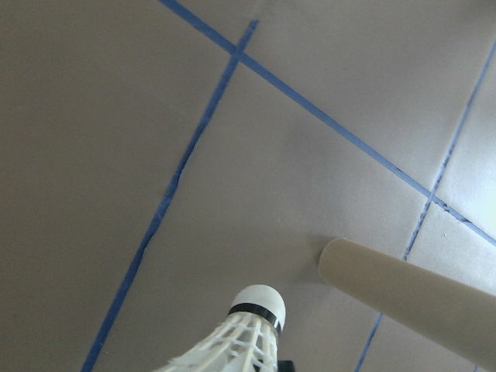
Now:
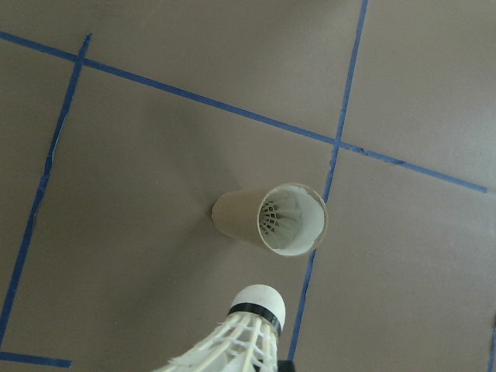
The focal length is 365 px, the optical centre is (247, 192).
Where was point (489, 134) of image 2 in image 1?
out of view
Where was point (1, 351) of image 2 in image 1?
out of view
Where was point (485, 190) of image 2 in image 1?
out of view
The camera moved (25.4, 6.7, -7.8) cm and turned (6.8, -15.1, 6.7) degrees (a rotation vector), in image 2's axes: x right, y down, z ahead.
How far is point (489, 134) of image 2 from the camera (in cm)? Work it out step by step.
In image 1: out of view, so can't triangulate
Estimated depth ≈ 66.1 cm
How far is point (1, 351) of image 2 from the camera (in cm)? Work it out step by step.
In image 1: out of view, so can't triangulate
Estimated depth ≈ 44.7 cm
